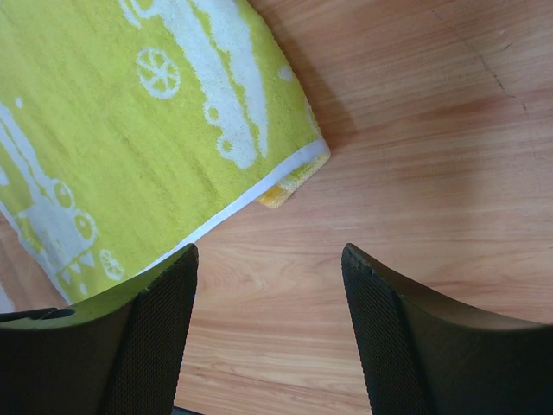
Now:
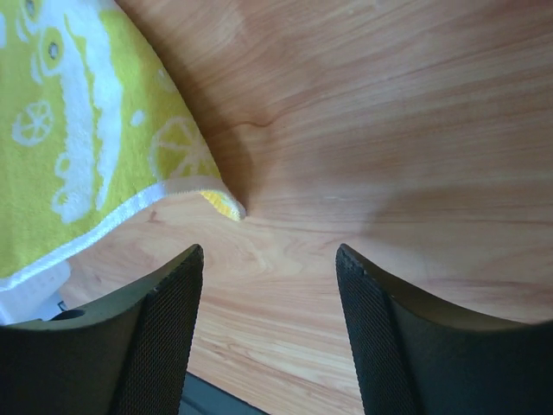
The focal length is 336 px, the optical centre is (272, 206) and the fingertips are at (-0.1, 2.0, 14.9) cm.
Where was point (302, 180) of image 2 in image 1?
[305, 213]
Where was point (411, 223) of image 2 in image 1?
[387, 244]
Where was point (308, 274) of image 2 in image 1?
[302, 289]
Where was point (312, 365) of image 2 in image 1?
[298, 370]
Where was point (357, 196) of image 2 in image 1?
[347, 225]
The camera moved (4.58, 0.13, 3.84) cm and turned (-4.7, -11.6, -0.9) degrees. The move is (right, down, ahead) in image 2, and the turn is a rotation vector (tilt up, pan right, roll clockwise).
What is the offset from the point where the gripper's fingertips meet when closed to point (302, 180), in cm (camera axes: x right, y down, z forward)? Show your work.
Same point in image 1: (305, 213)
Lens distortion: small
Without the rotation = (305, 213) rotated by (4.7, 11.6, 0.9) degrees = (376, 186)
Shift in x = 376 - 302 = 74 px
Pixels from centre = 376 - 272 = 104 px
Depth = (focal length · move right - pixels from centre · move ahead) / shift = (336 · 4.58 - 104 · 3.84) / 74 = (1538.88 - 399.36) / 74 = 1139.52 / 74 = 15.4 cm
Right of the camera = (x - centre x) · depth / focal length = (302 - 272) · 15.4 / 336 = 1.4 cm
Down from the camera = (y - centre y) · depth / focal length = (180 - 206) · 15.4 / 336 = -1.2 cm
Offset = (right, down, depth) - fingertips = (1.4, -1.2, 15.4) - (-0.1, 2.0, 14.9) = (1.5, -3.2, 0.5) cm
Would closing now pinch that exact spot? no
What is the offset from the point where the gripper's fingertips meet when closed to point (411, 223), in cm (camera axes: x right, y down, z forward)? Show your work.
Same point in image 1: (387, 244)
Lens distortion: small
Without the rotation = (387, 244) rotated by (4.7, 11.6, 0.9) degrees = (468, 221)
Shift in x = 468 - 411 = 57 px
Pixels from centre = 468 - 272 = 196 px
Depth = (focal length · move right - pixels from centre · move ahead) / shift = (336 · 4.58 - 196 · 3.84) / 57 = (1538.88 - 752.64) / 57 = 786.24 / 57 = 13.8 cm
Right of the camera = (x - centre x) · depth / focal length = (411 - 272) · 13.8 / 336 = 5.7 cm
Down from the camera = (y - centre y) · depth / focal length = (223 - 206) · 13.8 / 336 = 0.7 cm
Offset = (right, down, depth) - fingertips = (5.7, 0.7, 13.8) - (-0.1, 2.0, 14.9) = (5.8, -1.3, -1.1) cm
Would closing now pinch that exact spot? no
